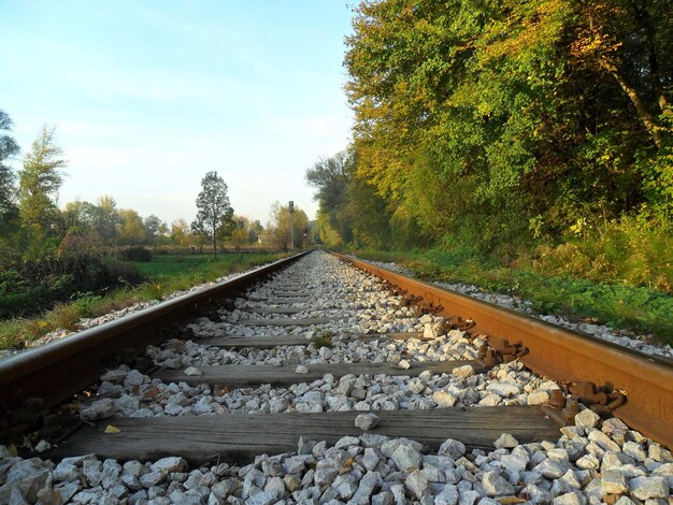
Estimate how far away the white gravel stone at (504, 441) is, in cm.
154.6
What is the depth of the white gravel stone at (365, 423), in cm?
168.6
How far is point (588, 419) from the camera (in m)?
1.654
